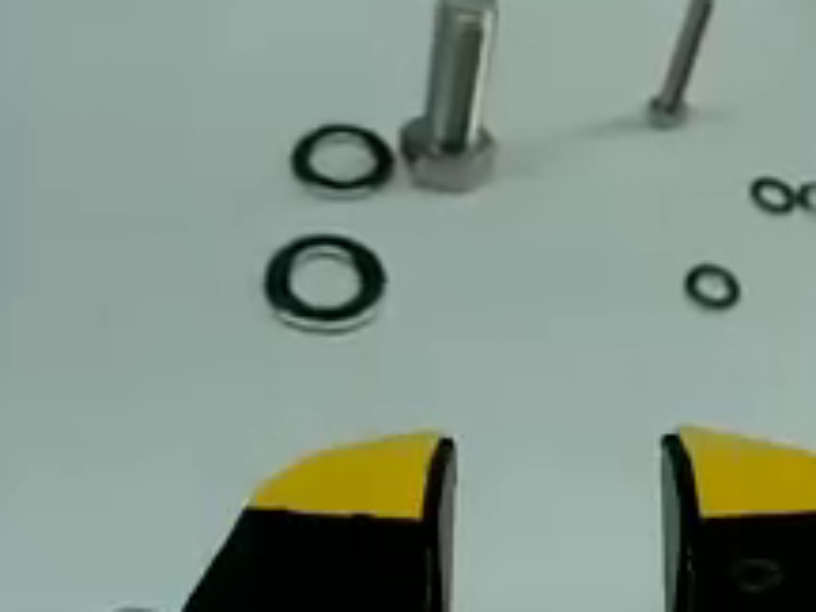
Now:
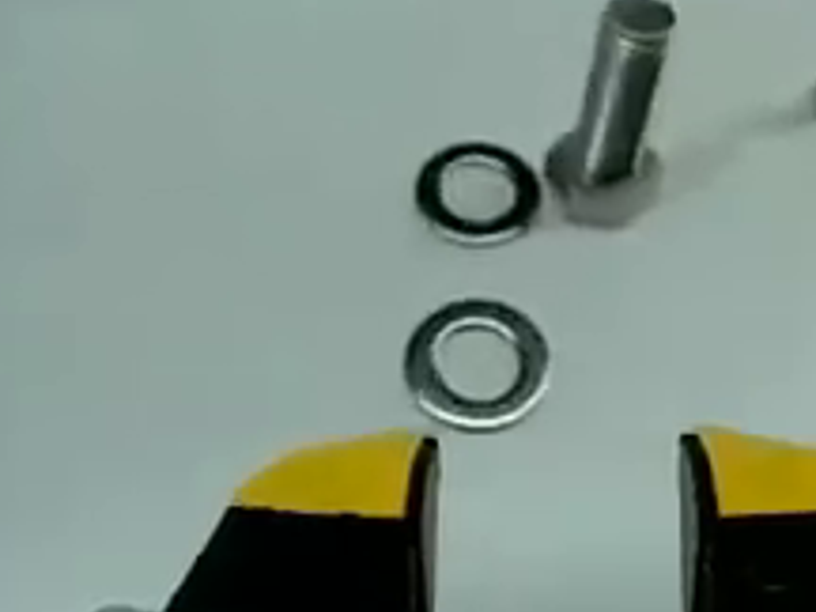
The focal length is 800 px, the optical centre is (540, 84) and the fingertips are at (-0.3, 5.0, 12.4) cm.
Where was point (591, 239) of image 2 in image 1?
[435, 201]
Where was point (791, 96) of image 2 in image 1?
[627, 109]
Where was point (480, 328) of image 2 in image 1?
[330, 256]
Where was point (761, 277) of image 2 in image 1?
[584, 239]
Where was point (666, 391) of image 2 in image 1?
[490, 318]
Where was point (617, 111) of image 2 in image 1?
[452, 83]
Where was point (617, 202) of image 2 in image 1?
[459, 171]
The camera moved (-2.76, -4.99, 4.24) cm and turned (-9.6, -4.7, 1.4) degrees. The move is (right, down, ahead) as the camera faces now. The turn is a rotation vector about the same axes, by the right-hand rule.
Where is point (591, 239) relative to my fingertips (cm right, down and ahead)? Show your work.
Same point in image 1: (435, 201)
Lens distortion: small
With the camera's turn undone = (435, 201) rotated by (9.6, 4.7, -1.4) degrees = (503, 67)
Shift in y = 67 - 239 = -172 px
Pixels from centre = 67 - 84 = -17 px
Depth = (focal length * move down - pixels from centre * move ahead) / shift = (800 * (-4.99) - (-17) * 4.24) / (-172) = (-3992 - (-72.08)) / (-172) = -3919.92 / (-172) = 22.8 cm
Right of the camera = (x - centre x) * depth / focal length = (591 - 540) * 22.8 / 800 = 1.5 cm
Down from the camera = (y - centre y) * depth / focal length = (239 - 84) * 22.8 / 800 = 4.4 cm
Offset = (right, down, depth) - fingertips = (1.5, 4.4, 22.8) - (-0.3, 5.0, 12.4) = (1.8, -0.6, 10.4) cm
Between the fingers? no
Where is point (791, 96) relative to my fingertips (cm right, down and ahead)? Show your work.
Same point in image 1: (627, 109)
Lens distortion: small
With the camera's turn undone = (627, 109) rotated by (9.6, 4.7, -1.4) degrees = (694, -29)
Shift in y = -29 - 96 = -125 px
Pixels from centre = -29 - 84 = -113 px
Depth = (focal length * move down - pixels from centre * move ahead) / shift = (800 * (-4.99) - (-113) * 4.24) / (-125) = (-3992 - (-479.12)) / (-125) = -3512.88 / (-125) = 28.1 cm
Right of the camera ~ 9.1 cm
Down from the camera ~ 0.4 cm
Offset = (right, down, depth) - fingertips = (9.1, 0.4, 28.1) - (-0.3, 5.0, 12.4) = (9.4, -4.6, 15.7) cm
Between the fingers? no
